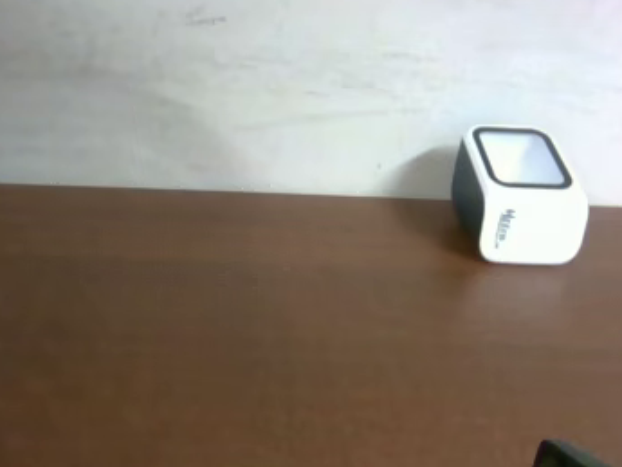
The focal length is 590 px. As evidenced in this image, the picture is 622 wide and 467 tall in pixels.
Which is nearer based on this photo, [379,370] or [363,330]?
[379,370]

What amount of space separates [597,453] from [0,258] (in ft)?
1.483

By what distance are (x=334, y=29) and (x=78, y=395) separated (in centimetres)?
40.5

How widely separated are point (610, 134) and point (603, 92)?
47mm

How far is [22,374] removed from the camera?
0.347m

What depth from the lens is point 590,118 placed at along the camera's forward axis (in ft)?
2.078

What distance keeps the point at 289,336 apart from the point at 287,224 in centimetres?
17.7

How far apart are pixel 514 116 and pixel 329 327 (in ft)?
1.087

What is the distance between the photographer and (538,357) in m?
0.421

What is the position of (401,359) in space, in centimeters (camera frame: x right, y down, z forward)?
(6.0, 8.6, 40.3)

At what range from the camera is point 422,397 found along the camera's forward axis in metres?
0.370

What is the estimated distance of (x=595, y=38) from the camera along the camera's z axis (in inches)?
23.53

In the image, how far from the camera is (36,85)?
563 millimetres

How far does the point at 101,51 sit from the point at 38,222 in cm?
17.6

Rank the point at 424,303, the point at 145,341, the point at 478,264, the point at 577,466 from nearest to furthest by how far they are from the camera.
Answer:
the point at 577,466, the point at 145,341, the point at 424,303, the point at 478,264

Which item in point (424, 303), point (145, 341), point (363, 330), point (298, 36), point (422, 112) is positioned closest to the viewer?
point (145, 341)

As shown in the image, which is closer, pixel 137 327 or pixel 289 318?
pixel 137 327

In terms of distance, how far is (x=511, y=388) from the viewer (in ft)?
1.277

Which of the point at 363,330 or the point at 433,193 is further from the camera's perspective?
the point at 433,193

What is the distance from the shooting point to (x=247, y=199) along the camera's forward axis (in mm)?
613

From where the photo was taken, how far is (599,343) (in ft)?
1.458

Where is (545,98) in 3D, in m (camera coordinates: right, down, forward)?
(0.231, -0.133, 0.620)

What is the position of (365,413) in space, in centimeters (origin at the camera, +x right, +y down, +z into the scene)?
(3.2, 10.9, 35.2)
